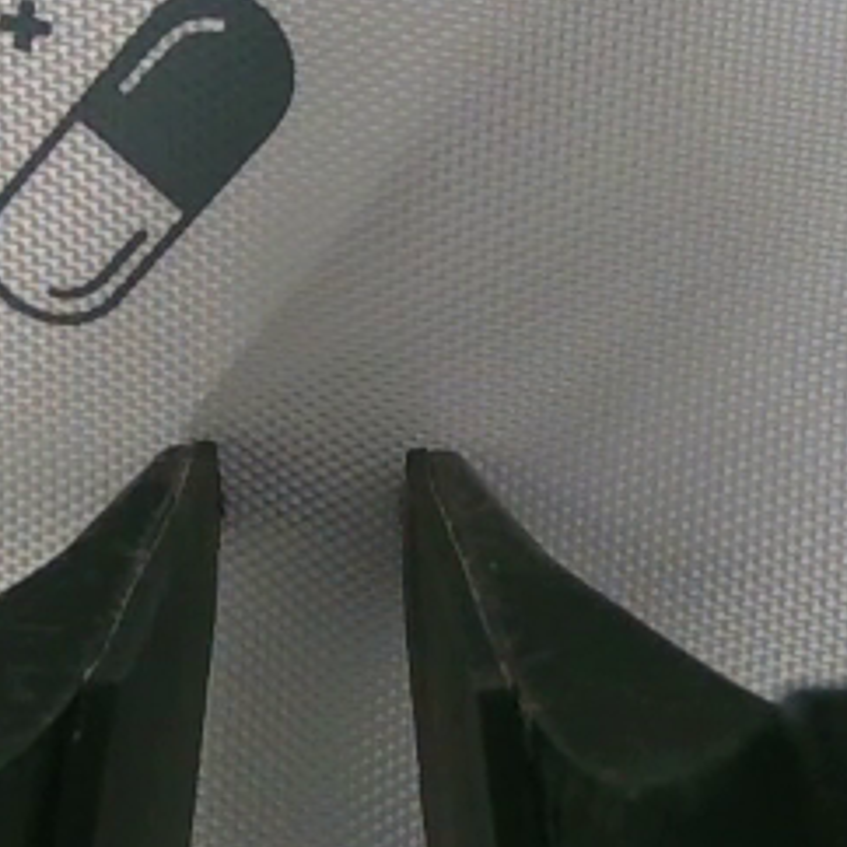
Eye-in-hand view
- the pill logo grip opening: 0.016 metres
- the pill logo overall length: 0.039 metres
